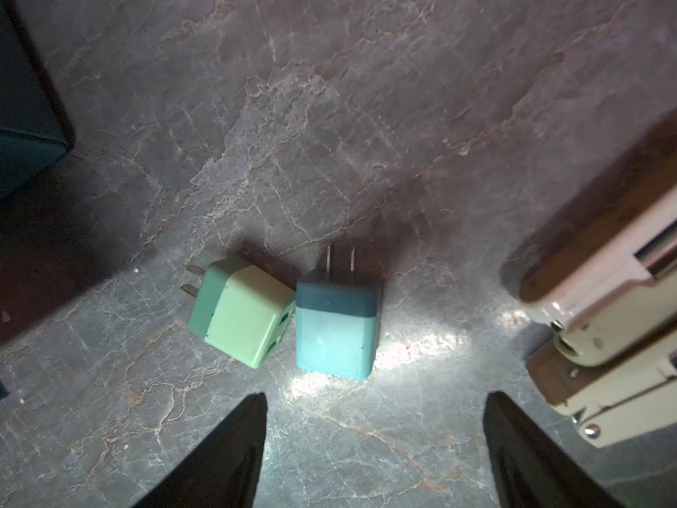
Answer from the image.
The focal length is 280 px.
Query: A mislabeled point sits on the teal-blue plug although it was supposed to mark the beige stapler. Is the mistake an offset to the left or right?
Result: left
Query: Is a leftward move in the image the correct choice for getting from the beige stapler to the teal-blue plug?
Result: yes
